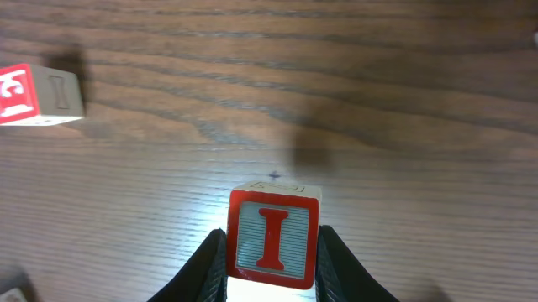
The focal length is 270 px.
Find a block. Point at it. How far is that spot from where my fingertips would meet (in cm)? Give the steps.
Where the fingertips would meet: at (265, 249), depth ≈ 9.5 cm
Block: at (273, 213), depth ≈ 8.3 cm
Forward = object depth - fingertip depth = 8.3 - 9.5 = -1.2 cm
Right of the fingertips ≈ 0.2 cm
Down from the fingertips ≈ -1.5 cm
Total distance = √(forward² + right² + down²) = √((-1.2)² + 0.2² + (-1.5)²) = 1.9 cm
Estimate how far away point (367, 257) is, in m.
0.152
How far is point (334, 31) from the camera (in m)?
0.145
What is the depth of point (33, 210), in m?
0.190
